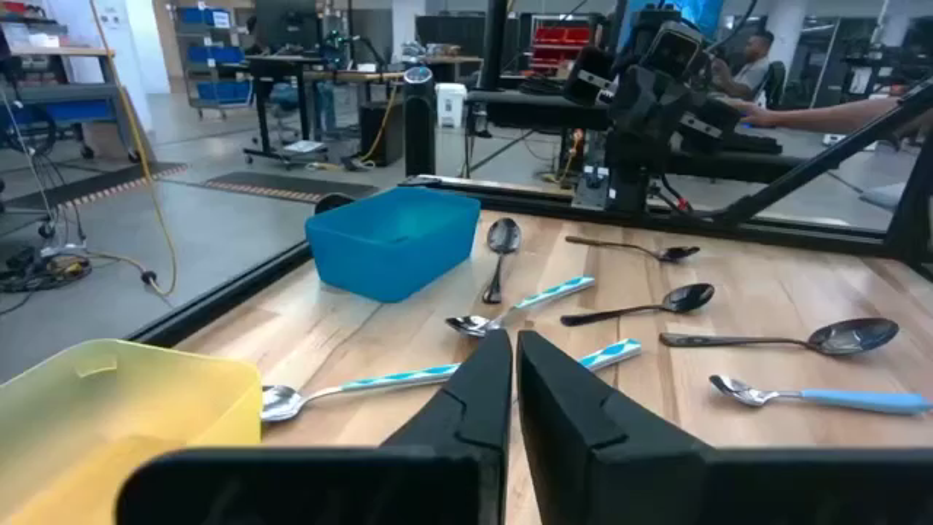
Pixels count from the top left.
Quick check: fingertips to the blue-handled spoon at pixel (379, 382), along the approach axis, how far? 0.199 meters
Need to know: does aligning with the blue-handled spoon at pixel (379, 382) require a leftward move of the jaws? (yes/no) Yes
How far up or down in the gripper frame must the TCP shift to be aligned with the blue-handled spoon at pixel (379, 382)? Down 0.143 meters
